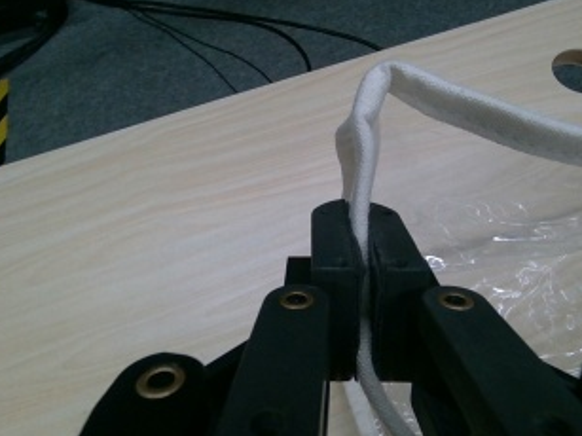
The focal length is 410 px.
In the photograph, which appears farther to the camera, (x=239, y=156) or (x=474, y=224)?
(x=239, y=156)

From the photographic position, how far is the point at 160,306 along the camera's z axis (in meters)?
0.290

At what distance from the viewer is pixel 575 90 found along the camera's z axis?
33.9 centimetres

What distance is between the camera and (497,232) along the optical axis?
0.930 ft

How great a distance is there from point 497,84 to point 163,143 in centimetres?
28.7

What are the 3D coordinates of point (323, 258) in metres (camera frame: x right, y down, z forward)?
(0.007, 0.008, 0.083)

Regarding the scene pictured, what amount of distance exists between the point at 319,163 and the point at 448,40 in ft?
0.577

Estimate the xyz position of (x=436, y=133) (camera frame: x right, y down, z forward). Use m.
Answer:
(0.118, -0.068, 0.324)

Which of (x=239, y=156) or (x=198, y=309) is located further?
(x=239, y=156)

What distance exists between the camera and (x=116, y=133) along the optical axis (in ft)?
1.187

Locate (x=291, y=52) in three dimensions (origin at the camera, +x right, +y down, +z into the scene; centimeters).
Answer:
(0.2, -52.5, 130.0)

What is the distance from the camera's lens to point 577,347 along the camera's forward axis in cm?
24.6

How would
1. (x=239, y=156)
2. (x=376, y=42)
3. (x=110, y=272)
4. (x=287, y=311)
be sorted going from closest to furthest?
(x=287, y=311), (x=110, y=272), (x=239, y=156), (x=376, y=42)

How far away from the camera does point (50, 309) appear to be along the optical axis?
0.299 meters

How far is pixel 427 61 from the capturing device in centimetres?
35.9

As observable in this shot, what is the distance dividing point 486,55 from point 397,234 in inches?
13.21

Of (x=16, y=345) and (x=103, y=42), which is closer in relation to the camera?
(x=16, y=345)

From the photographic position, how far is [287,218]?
12.09 inches

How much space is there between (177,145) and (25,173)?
0.422 ft

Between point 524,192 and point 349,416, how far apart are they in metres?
0.200

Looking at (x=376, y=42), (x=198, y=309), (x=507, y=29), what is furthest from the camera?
(x=376, y=42)

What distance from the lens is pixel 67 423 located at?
26.6cm

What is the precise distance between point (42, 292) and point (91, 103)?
116.5 centimetres
